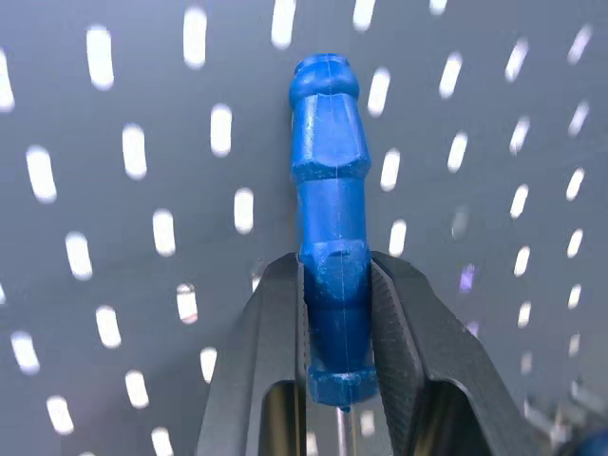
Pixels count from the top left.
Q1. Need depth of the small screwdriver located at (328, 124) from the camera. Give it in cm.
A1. Looks like 8.9cm.

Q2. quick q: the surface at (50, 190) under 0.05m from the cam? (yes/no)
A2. No

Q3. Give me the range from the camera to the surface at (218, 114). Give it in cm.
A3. It's roughly 10.3cm from the lens.

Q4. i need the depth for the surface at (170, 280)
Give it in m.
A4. Close to 0.112m.

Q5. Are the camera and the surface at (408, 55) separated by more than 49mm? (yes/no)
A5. Yes

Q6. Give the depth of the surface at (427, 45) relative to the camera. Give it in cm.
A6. Depth: 10.9cm.

